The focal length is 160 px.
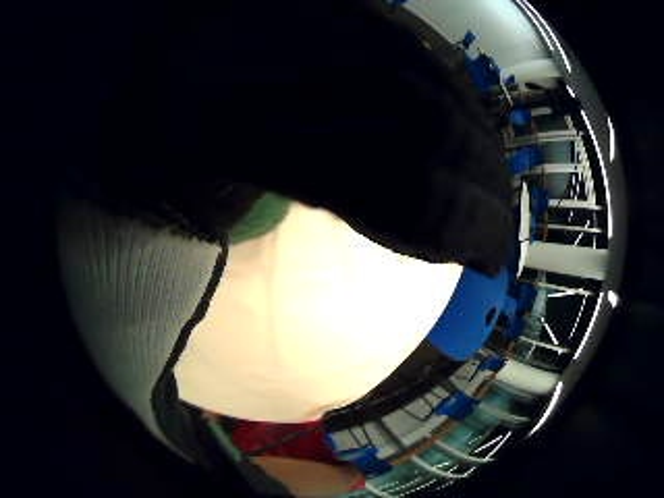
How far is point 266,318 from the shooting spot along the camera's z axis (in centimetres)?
17.2

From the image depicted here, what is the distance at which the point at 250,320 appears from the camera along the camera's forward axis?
0.166 m
